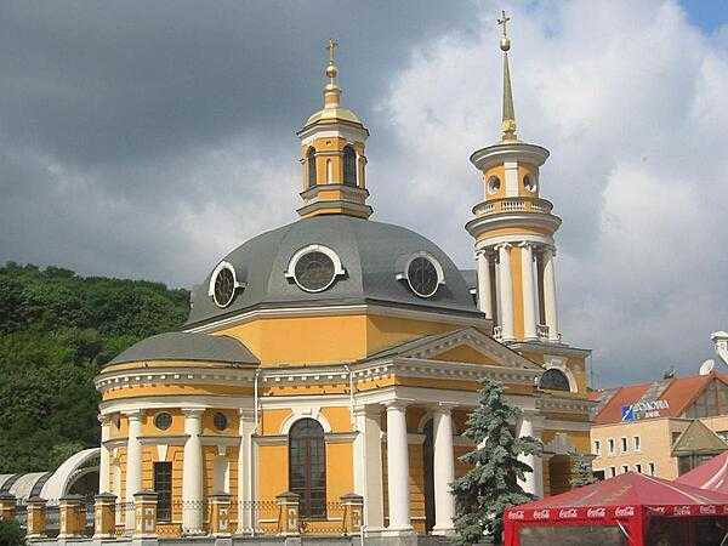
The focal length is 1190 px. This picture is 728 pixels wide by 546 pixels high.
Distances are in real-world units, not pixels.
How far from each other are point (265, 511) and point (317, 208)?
1339 cm

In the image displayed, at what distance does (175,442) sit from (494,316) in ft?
60.5

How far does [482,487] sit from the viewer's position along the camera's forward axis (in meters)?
31.0

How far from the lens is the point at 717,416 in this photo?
255 feet

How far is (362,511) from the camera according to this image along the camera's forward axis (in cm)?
3553

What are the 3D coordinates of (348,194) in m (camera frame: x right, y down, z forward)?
(-0.60, -3.07, 46.81)

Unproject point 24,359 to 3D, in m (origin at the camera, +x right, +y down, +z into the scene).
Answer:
(-22.17, 5.67, 78.00)

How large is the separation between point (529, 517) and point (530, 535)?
315cm

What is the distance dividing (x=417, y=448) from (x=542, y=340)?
13.3 meters

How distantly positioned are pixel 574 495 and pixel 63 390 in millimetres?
58992

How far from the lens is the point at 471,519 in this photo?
1213 inches

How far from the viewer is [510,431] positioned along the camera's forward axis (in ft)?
103

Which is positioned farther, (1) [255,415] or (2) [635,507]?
(1) [255,415]

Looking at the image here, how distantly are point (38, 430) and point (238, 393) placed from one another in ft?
122

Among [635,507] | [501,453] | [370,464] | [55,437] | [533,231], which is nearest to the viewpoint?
[635,507]

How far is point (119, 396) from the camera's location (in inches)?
1521

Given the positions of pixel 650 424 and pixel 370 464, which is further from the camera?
pixel 650 424

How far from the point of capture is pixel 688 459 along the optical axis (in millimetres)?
62812

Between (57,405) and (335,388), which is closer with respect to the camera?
(335,388)

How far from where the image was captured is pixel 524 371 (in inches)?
1558

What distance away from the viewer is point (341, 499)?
3575 cm

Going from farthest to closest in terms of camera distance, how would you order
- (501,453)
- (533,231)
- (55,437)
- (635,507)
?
1. (55,437)
2. (533,231)
3. (501,453)
4. (635,507)

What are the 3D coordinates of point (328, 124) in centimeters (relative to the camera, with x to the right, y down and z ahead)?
(-143, -592, 4756)
